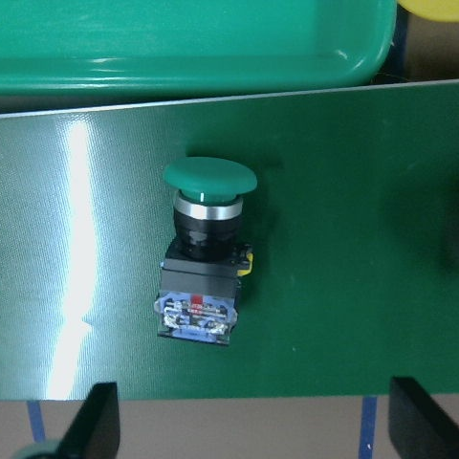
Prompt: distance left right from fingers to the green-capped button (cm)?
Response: 1.5 cm left

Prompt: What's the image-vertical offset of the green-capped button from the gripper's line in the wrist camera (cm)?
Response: 7.5 cm up

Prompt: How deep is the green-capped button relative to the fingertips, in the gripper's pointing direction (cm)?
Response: About 2.3 cm

